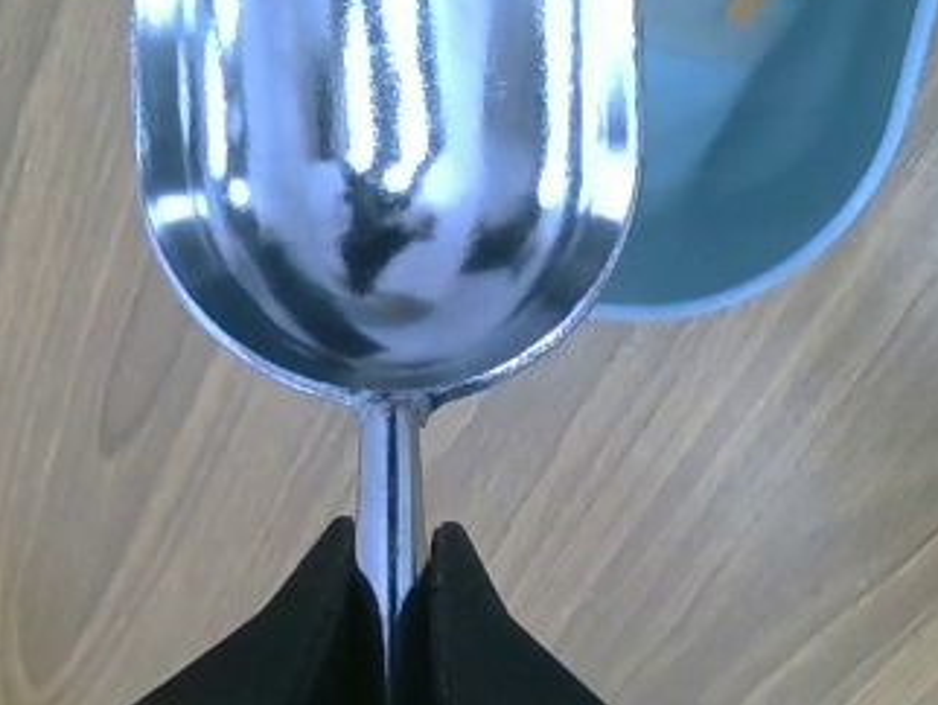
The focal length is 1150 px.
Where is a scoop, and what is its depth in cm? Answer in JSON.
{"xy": [388, 4], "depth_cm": 11.0}
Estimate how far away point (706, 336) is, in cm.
22.2
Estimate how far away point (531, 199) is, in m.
0.12
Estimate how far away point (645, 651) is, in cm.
26.7
